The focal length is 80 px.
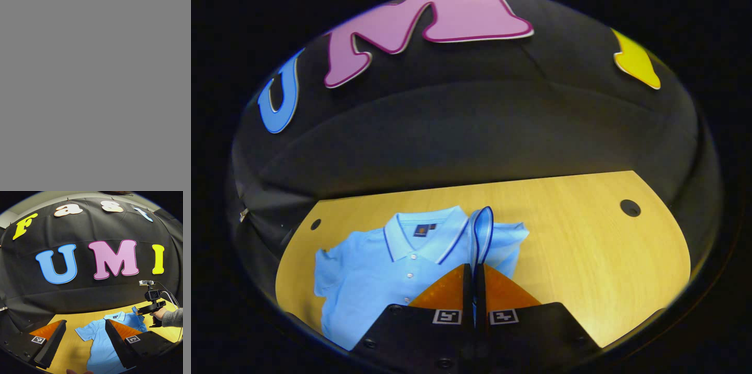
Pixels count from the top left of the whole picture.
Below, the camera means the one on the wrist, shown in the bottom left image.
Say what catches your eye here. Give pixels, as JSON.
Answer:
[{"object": "grey sleeve", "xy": [182, 315]}]

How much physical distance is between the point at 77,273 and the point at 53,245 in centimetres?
29.1

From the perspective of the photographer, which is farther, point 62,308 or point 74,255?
point 62,308

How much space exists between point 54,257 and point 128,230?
24.04 inches

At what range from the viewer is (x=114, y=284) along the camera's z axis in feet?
1.96

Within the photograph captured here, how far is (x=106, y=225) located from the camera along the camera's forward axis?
44.3 centimetres

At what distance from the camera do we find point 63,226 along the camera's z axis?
0.43 meters

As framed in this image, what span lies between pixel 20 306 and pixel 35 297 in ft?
0.64

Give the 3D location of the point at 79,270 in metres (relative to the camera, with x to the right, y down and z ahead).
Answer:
(-0.079, -0.095, 0.551)

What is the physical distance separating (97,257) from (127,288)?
356 mm

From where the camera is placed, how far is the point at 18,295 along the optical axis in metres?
0.51

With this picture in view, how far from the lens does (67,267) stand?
1.752ft

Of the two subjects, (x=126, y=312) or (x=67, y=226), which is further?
(x=126, y=312)

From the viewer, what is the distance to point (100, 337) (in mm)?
356

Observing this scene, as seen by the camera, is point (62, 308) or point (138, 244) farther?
point (62, 308)

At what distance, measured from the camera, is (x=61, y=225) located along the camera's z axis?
1.396 feet

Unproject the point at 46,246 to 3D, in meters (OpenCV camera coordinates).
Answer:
(-0.323, -0.298, 0.473)

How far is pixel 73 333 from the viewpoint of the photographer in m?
0.42
